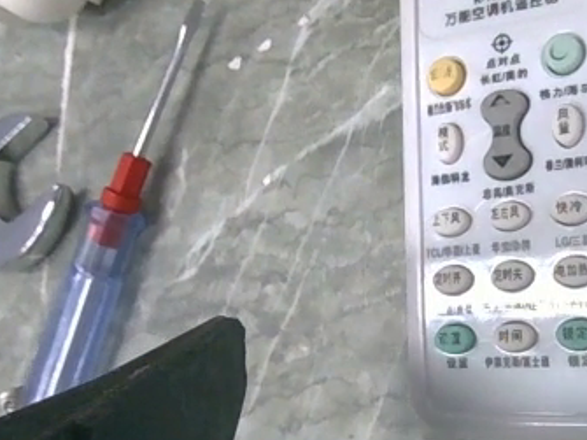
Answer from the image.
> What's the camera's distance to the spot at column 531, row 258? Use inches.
The depth is 5.5 inches.
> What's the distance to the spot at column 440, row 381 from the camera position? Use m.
Around 0.148 meters.
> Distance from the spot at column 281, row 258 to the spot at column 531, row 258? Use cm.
approx 7.9 centimeters
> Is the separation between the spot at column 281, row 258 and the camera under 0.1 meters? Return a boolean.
false
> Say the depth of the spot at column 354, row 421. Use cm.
About 18.3 centimeters.
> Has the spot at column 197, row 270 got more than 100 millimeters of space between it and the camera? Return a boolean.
true
